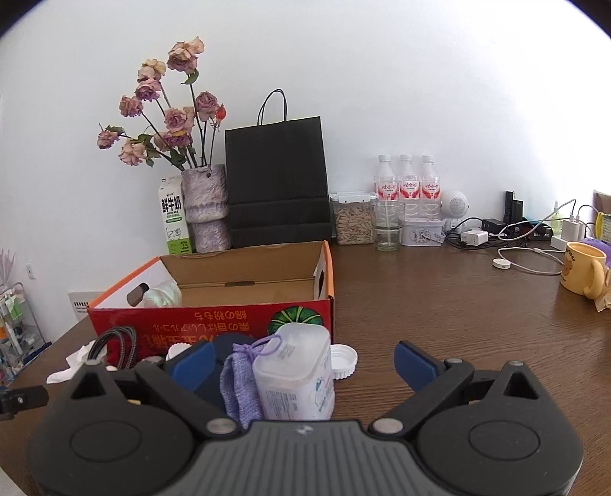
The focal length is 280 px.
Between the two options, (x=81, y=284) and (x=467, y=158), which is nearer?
(x=467, y=158)

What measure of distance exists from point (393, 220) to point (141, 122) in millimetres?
843

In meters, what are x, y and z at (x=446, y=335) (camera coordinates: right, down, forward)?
(0.171, 0.072, 0.310)

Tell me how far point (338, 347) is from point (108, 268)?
3.447ft

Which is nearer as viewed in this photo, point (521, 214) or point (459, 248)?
point (459, 248)

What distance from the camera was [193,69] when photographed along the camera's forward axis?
0.446m

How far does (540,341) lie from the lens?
25.7 cm

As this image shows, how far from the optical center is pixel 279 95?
0.663 meters

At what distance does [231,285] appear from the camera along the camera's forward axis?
0.513 metres

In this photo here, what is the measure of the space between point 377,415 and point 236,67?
882 mm

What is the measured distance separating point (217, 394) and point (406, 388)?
169 mm

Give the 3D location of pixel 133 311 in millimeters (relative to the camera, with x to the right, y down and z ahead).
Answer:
(-204, 42, 289)

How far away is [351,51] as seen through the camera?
602mm

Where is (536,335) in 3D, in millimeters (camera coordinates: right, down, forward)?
(296, 77, 269)

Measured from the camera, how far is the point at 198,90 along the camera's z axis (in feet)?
2.218

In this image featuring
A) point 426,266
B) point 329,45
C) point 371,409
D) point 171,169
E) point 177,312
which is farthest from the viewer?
point 171,169

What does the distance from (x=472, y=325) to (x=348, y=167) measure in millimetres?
557

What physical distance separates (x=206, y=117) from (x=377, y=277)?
1.721ft

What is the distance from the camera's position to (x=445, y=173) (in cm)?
70.1

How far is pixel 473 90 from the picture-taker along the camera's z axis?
0.595 metres

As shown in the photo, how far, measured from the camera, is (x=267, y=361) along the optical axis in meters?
0.176

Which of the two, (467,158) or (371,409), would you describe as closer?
(371,409)

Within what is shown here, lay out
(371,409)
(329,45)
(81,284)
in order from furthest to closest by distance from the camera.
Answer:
(81,284), (329,45), (371,409)
